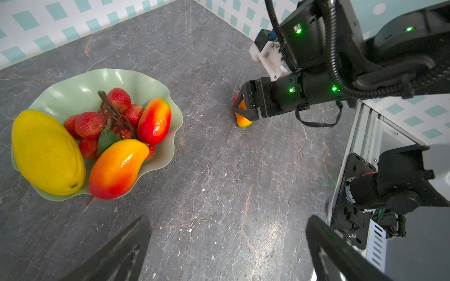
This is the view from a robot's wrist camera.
Prompt: pointing at the shallow pale green wavy-rimmed bowl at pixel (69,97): required horizontal and vertical move
Give it in meters.
Response: left: 0.275 / up: 0.021

Prompt: Determine which is closer to the fingertips between the mango at pixel (114,172) and the yellow fruit at pixel (46,150).
Response: mango

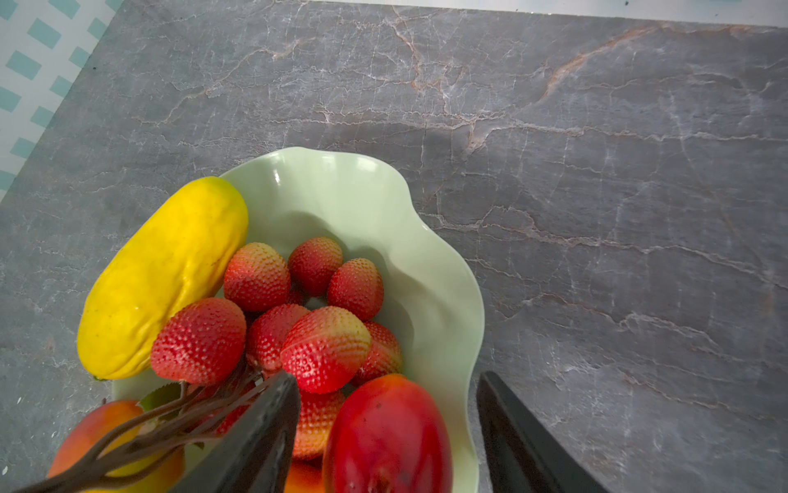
Prompt: pointing at the long yellow fruit: required horizontal and vertical move
Give it in meters.
Response: left: 0.124 / up: 0.005

